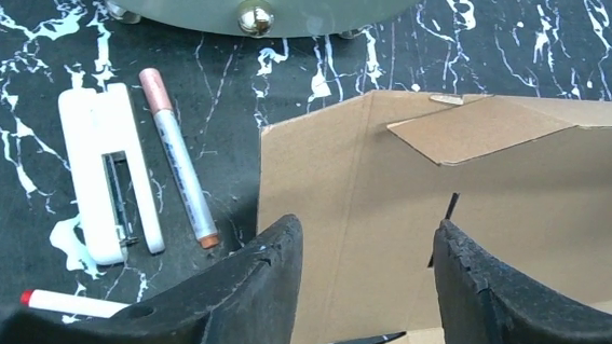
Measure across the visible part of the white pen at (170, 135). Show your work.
True span ≈ 12.2 cm
Opposite edges: (147, 69), (211, 247)
Span in the image = √((211 - 147)² + (247 - 69)²) = 189 px
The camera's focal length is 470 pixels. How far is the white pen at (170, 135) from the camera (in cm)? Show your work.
Distance = focal length · true span / span in the image = 470 · 12.2 / 189 = 30.3 cm
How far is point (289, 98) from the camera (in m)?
0.341
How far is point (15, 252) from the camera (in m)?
0.262
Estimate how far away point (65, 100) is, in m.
0.264
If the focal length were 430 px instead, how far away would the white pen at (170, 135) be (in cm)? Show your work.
Distance = focal length · true span / span in the image = 430 · 12.2 / 189 = 27.8 cm
